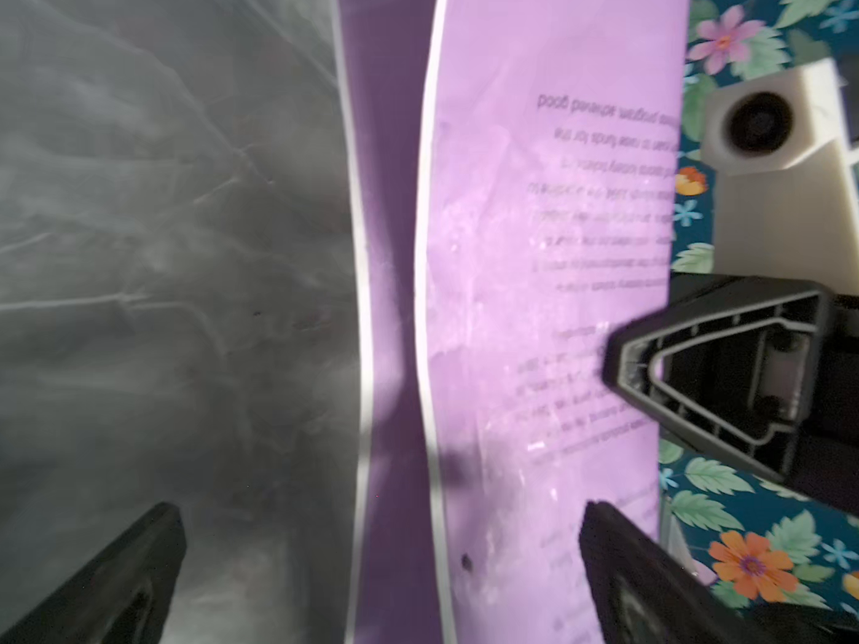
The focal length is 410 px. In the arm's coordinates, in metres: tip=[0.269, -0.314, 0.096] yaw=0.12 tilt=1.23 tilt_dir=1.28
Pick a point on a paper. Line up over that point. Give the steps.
Paper: at (551, 111)
Where the gripper would land: (212, 540)
Gap right in the picture ≈ -0.005 m, after correcting for the viewing angle (in raw pixels, the point is right of the landing spot)
Gap up in the picture ≈ 0.080 m
Picture right, in the arm's axes = (cos(yaw), sin(yaw)) = (cos(0.12), sin(0.12)) = (0.993, 0.120)
Picture up, in the arm's axes = (-sin(yaw), cos(yaw)) = (-0.120, 0.993)
Move = gap right × picture right + gap up × picture up = -0.005 × (0.993, 0.120) + 0.080 × (-0.120, 0.993) = (-0.015, 0.079) m
Goal = tip + move = (0.269, -0.314) + (-0.015, 0.079) = (0.254, -0.235) m
Distance to move = √((-0.015)² + 0.079²) = 0.080 m
Lined up before the move (within 0.02 m)? 0.080 ≥ 0.02, so no
